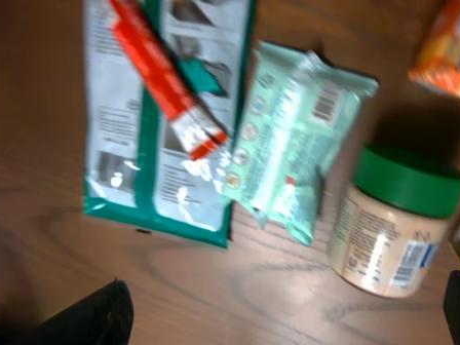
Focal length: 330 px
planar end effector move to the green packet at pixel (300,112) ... right: 0.013 m and up: 0.022 m
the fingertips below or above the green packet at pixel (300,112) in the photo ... below
